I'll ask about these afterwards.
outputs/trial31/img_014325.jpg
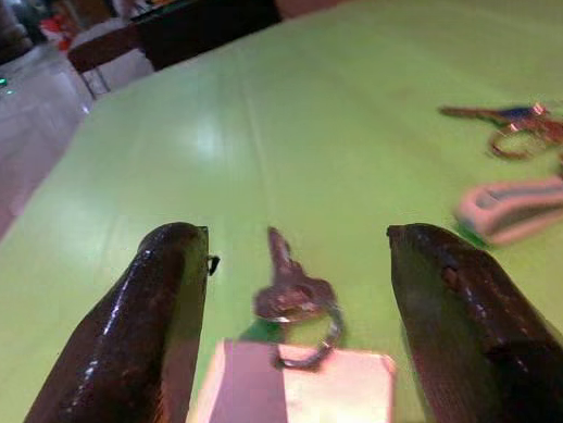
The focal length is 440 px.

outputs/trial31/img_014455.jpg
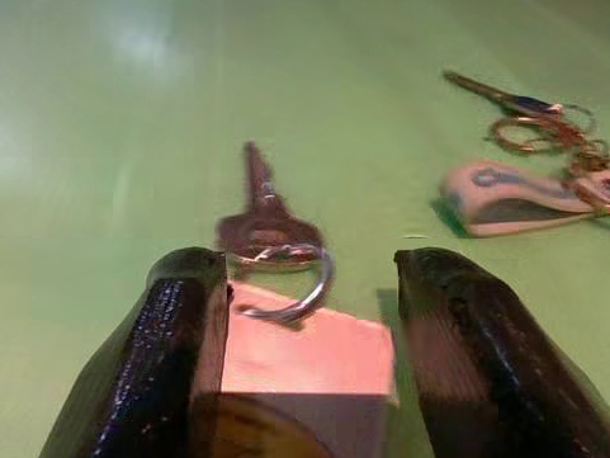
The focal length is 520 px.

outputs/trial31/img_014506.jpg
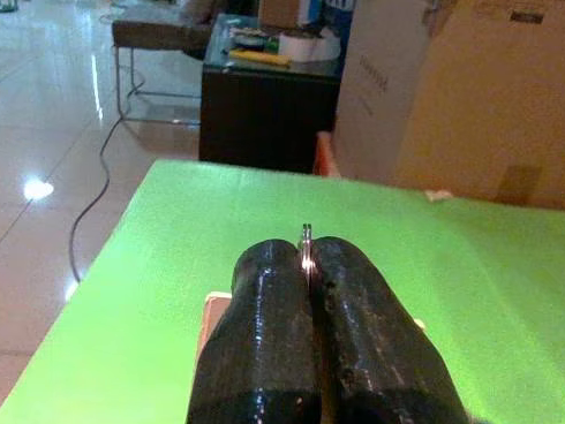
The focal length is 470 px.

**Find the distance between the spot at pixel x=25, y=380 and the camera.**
29.5 centimetres

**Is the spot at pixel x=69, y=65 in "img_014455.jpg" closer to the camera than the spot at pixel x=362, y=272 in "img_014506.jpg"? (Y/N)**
N

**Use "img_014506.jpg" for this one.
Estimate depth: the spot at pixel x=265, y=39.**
103.7 centimetres

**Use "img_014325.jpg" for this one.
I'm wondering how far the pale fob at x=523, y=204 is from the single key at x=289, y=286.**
8.6 centimetres

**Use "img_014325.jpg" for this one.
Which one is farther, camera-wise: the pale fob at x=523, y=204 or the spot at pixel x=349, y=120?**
the spot at pixel x=349, y=120

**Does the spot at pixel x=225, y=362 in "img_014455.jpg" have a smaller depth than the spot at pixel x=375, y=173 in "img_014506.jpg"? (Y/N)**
Y

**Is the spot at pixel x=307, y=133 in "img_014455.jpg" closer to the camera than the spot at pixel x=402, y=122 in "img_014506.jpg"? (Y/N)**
Y

